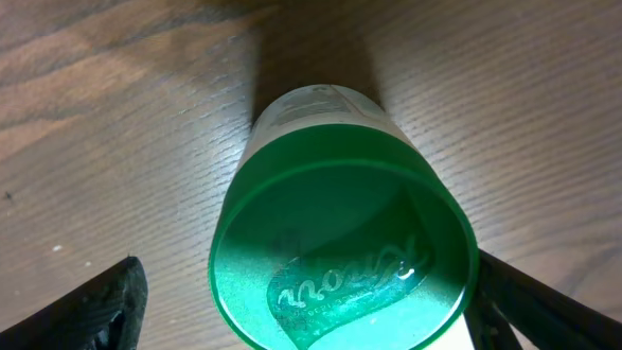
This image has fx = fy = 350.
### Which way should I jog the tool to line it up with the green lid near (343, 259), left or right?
right

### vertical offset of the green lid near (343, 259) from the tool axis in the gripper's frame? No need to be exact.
17 mm up

